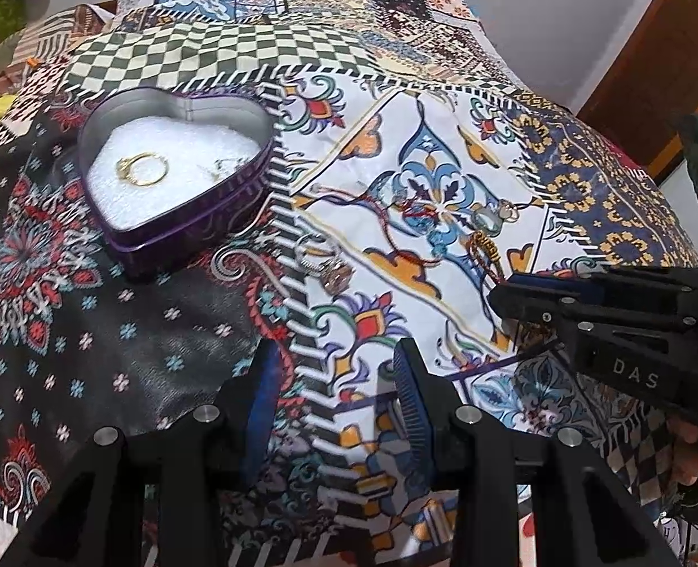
point (349, 516) depth (from camera): 3.9 inches
point (326, 303) z-depth: 5.9 inches
farther object (point (65, 430) | point (435, 363)): point (435, 363)
